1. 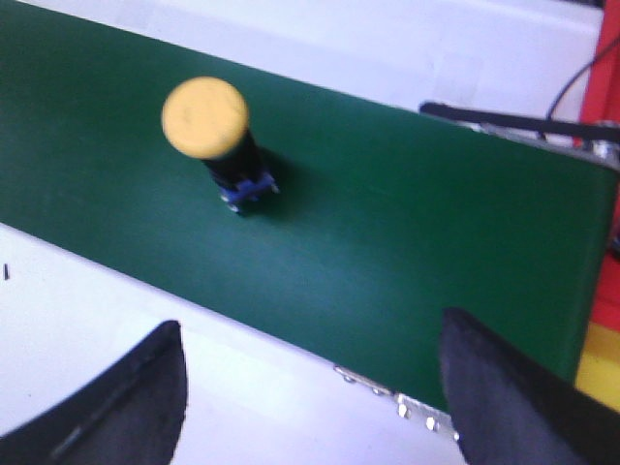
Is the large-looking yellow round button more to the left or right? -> left
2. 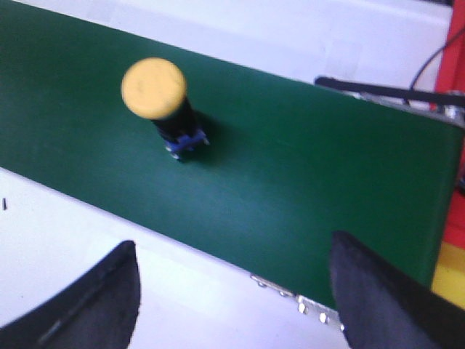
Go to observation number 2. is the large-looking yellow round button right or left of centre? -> left
